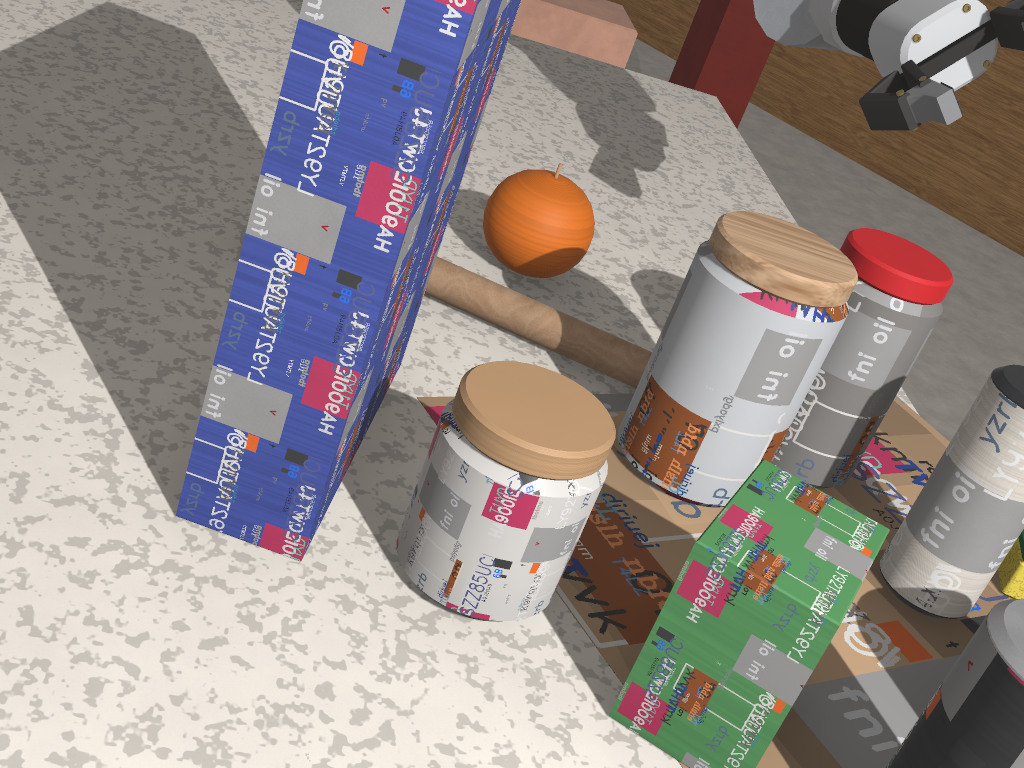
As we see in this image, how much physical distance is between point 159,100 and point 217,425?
18.98 inches

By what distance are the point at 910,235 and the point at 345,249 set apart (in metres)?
3.543

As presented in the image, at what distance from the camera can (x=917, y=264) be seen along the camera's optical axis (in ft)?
2.359

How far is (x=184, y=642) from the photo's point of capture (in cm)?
50.5

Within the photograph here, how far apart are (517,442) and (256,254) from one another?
0.127 m

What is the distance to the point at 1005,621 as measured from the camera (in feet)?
1.558

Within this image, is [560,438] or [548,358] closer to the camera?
[560,438]

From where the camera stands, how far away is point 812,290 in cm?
64.5

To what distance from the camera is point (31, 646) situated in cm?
47.9

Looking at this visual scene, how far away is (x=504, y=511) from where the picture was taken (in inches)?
21.10

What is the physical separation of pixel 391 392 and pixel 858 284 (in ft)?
0.859

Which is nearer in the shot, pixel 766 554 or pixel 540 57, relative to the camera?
pixel 766 554

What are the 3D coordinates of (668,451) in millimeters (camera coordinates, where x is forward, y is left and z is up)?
(697, -84, -36)

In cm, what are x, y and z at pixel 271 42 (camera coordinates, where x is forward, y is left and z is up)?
(113.4, 20.9, 29.7)

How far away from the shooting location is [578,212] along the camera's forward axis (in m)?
0.860

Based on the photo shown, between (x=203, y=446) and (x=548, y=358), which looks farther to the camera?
(x=548, y=358)

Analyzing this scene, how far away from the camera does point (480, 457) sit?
0.535 m

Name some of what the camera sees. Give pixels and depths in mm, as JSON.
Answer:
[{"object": "jar", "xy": [505, 491], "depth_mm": 531}]
